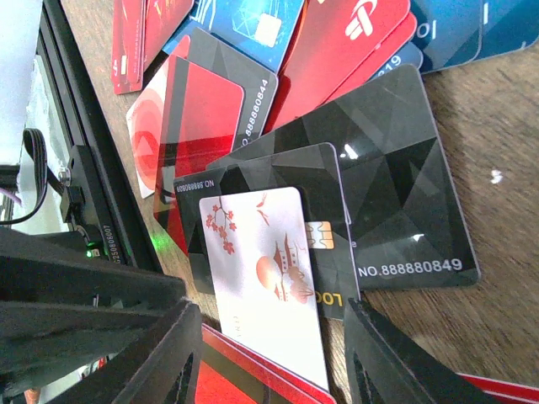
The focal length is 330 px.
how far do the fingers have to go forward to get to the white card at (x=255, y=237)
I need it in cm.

Roughly 3.0 centimetres.

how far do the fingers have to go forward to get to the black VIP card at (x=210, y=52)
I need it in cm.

Roughly 6.5 centimetres.

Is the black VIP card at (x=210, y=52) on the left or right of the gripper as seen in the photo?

For the black VIP card at (x=210, y=52), it's left.

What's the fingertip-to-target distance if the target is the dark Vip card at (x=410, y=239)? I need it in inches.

1.7 inches in a straight line.

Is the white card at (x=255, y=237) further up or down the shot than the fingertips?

In the shot, the white card at (x=255, y=237) appears further up.

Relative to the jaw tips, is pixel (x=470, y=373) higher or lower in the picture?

Pixel (x=470, y=373) is lower in the picture.

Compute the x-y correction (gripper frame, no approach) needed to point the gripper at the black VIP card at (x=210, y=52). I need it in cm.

Move the gripper 2.4 centimetres left and 7.0 centimetres up.

